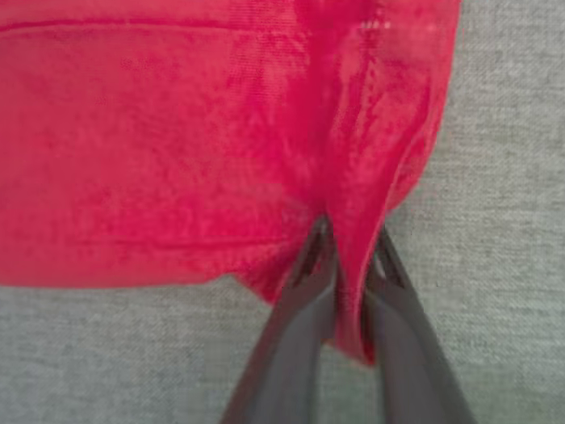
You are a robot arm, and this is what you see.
How far do you reckon the point at 143,174 is from the garment @ 60,165? -> 2.2 centimeters
What's the camera depth reading for the point at 202,111? -> 9.8 centimeters
I want to know how far the garment @ 60,165 is from the camera. -> 10.6 centimeters
What's the camera depth reading for the point at 143,174? -> 10.3 centimeters
distance from the point at 128,81 to the point at 519,48? -> 9.5 centimeters
Tell me the distance from the camera to the point at 128,81. -> 10.1 centimeters
